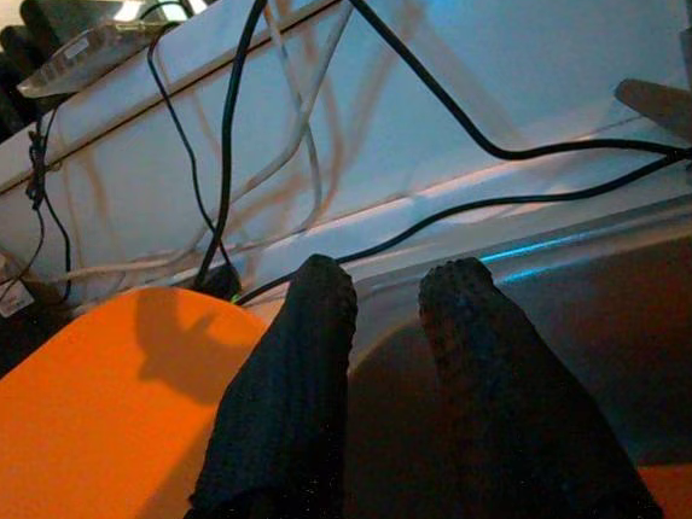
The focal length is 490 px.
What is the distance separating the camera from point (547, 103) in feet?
1.09

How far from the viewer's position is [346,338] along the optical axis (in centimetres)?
8.1

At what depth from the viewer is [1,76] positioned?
539 millimetres

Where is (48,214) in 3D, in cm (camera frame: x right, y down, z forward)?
(-34.0, -5.2, 54.9)

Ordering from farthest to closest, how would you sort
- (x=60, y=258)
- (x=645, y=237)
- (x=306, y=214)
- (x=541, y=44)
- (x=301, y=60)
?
(x=60, y=258), (x=306, y=214), (x=301, y=60), (x=541, y=44), (x=645, y=237)

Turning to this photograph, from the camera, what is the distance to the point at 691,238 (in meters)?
0.26

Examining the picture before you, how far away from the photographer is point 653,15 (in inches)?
11.23

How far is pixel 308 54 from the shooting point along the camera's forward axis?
367 millimetres

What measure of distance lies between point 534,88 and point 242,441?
1.111ft

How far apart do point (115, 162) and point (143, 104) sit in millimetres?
88

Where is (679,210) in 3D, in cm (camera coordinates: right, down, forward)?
(19.1, -2.8, 26.7)

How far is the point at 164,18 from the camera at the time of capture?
42.9 centimetres

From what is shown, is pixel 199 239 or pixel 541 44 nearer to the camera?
pixel 541 44

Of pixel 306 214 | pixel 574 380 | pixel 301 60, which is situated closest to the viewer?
pixel 574 380

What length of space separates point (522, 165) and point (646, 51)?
105 millimetres

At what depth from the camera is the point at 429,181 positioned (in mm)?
387

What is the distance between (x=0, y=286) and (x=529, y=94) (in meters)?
0.59

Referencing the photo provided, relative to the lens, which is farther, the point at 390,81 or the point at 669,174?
the point at 390,81

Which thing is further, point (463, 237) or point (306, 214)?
point (306, 214)

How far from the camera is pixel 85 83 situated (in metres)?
0.41

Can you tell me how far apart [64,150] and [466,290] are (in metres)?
0.51

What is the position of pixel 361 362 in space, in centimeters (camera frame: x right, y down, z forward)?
(0.9, 6.0, 28.0)

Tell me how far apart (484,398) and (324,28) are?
0.34 metres
